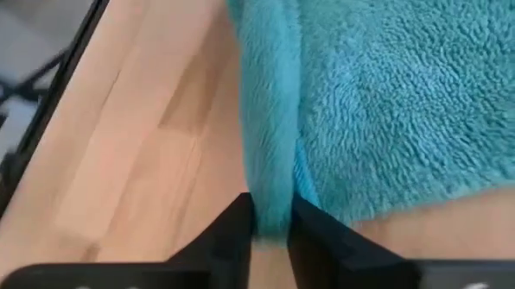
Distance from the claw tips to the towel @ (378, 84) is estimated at 7 centimetres.
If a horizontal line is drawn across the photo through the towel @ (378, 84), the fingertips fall below it.
